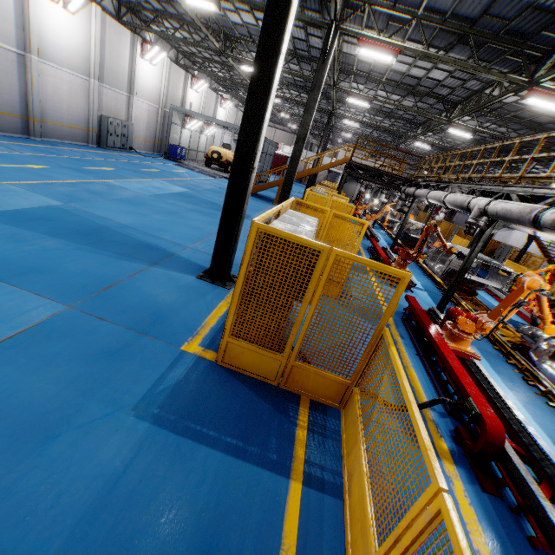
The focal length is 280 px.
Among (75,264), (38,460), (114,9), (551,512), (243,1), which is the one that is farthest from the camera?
(114,9)

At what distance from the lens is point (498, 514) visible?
332 centimetres

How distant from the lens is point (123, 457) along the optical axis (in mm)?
2711

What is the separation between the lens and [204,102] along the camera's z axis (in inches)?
1270

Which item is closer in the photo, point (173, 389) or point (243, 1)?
point (173, 389)

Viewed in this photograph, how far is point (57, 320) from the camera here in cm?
406

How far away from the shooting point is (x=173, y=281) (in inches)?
238

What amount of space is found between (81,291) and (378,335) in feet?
16.0

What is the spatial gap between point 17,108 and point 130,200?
36.5 ft

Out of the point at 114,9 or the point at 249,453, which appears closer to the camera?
the point at 249,453

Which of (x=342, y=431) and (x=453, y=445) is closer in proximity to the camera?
(x=342, y=431)

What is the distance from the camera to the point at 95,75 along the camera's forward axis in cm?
1817

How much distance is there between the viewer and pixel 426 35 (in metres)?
11.4

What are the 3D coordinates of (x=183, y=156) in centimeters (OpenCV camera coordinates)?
(-912, -1173, 2691)

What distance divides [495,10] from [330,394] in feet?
42.6

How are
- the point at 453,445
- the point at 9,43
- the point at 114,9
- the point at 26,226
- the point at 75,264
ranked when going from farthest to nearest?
the point at 114,9 > the point at 9,43 > the point at 26,226 > the point at 75,264 > the point at 453,445

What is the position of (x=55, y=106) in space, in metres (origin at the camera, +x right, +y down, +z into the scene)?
(-13.30, -10.24, 16.59)

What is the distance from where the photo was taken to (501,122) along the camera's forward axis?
18.0 meters

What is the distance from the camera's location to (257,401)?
380cm

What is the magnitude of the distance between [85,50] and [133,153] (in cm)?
701

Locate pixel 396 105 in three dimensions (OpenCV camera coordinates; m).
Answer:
(7.55, -10.89, 17.56)

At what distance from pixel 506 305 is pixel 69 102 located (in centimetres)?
2412

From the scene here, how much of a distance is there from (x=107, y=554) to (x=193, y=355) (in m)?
2.30
